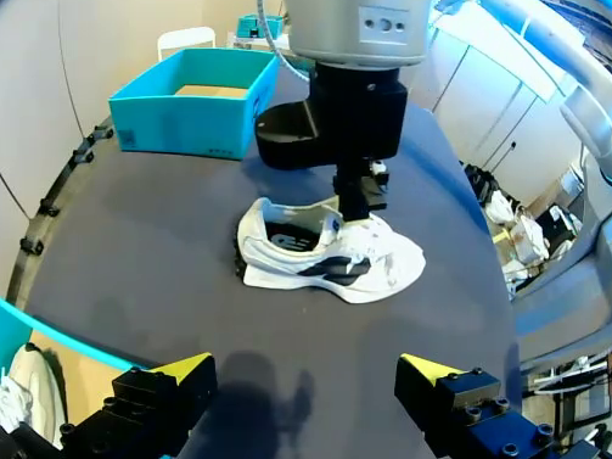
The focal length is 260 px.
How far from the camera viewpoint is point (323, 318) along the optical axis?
34.5cm

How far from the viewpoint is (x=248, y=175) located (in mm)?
479

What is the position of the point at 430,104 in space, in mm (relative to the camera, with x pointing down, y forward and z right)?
(-1121, 1864, 1057)

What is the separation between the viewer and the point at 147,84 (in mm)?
475

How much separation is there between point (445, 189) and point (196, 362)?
697 millimetres

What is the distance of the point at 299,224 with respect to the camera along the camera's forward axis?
1.168 feet

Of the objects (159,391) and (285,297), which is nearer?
(159,391)

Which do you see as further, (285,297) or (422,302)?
(422,302)

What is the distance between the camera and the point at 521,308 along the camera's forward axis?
0.643 metres

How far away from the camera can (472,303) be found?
1.367 feet

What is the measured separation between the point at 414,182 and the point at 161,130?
0.582 meters

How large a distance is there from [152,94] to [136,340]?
1.921ft

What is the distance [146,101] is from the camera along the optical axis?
372 millimetres

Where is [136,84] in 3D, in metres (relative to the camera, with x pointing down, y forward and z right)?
(-0.349, 0.429, -0.384)

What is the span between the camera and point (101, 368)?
0.225 meters

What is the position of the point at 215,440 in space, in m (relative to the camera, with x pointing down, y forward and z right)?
(0.248, 0.217, -0.111)

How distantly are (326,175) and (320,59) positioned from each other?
1.303 ft

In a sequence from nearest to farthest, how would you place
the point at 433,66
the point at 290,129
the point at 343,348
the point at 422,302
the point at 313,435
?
1. the point at 290,129
2. the point at 313,435
3. the point at 343,348
4. the point at 422,302
5. the point at 433,66

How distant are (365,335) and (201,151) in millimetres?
454

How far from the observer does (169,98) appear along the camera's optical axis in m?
0.373

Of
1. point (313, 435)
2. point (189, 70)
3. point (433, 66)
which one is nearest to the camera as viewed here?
point (313, 435)

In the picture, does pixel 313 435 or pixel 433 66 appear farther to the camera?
pixel 433 66

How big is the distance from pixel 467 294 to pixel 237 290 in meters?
0.428
